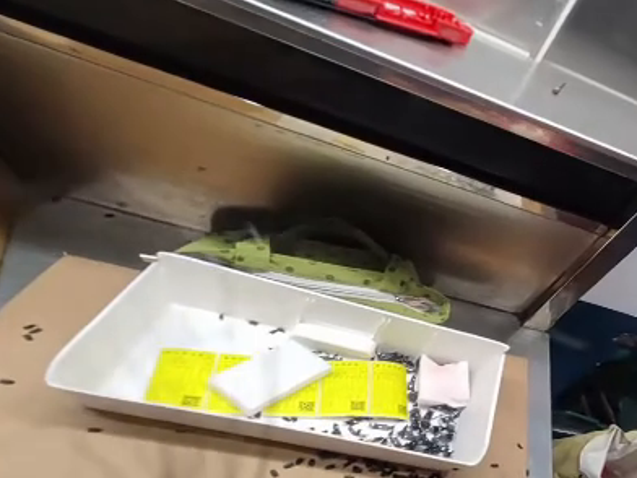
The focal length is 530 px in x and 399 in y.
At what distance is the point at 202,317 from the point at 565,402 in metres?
1.010

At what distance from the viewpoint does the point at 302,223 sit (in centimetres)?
72.1

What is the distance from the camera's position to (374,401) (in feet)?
1.901

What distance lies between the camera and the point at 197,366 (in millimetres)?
613

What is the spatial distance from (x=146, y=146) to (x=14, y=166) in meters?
0.176

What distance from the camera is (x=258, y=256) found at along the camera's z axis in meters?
0.606

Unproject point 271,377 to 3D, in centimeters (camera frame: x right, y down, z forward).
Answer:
(-5.0, 19.2, 59.5)

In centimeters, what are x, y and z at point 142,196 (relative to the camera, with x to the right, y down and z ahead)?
(-18.7, -5.6, 79.1)

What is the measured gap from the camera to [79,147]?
0.762 meters

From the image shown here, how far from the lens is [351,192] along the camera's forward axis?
0.682 meters

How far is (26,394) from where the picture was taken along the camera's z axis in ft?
1.891

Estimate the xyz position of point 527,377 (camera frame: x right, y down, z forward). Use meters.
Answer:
(0.260, 0.235, 0.645)

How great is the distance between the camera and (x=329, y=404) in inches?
22.55

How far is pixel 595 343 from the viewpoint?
1.346 metres
